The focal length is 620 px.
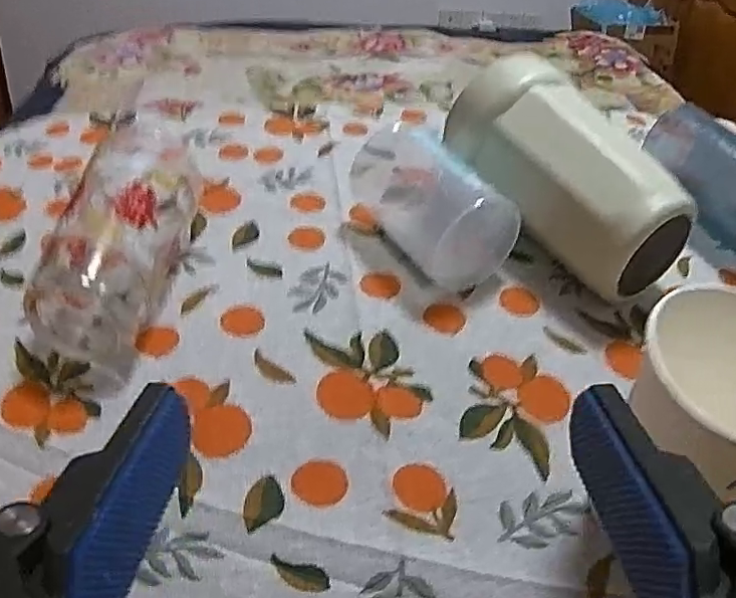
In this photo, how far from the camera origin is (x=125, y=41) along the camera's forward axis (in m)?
1.237

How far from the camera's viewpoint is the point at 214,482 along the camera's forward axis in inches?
8.66

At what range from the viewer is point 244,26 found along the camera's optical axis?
1.354 m

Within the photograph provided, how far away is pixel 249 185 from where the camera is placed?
0.370 m

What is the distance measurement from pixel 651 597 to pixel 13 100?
2.554 m

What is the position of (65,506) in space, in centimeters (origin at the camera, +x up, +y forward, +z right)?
(-3.2, 8.0, -4.4)

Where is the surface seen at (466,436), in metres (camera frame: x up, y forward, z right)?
(-0.056, 0.245, 0.039)

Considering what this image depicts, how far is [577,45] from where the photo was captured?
1.383 metres

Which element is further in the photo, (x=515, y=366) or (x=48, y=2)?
(x=48, y=2)

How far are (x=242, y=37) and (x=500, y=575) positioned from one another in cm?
133.8

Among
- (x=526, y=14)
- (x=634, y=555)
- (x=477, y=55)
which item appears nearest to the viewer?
(x=634, y=555)

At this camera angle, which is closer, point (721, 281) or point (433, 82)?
point (721, 281)

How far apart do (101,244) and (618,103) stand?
1.195 metres

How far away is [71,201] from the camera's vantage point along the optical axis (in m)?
0.257

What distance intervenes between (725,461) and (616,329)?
0.497 feet

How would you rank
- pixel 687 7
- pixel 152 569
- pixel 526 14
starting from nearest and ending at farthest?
pixel 152 569 < pixel 687 7 < pixel 526 14

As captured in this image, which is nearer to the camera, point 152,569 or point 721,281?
point 152,569

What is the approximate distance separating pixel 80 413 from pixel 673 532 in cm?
22.8

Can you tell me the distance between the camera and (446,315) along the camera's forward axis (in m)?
0.297

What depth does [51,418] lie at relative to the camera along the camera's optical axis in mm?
232

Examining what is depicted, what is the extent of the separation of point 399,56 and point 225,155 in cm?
100.7

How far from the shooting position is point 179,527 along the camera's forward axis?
8.02 inches

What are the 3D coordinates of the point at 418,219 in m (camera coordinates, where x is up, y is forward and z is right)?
(0.038, 0.293, 0.024)
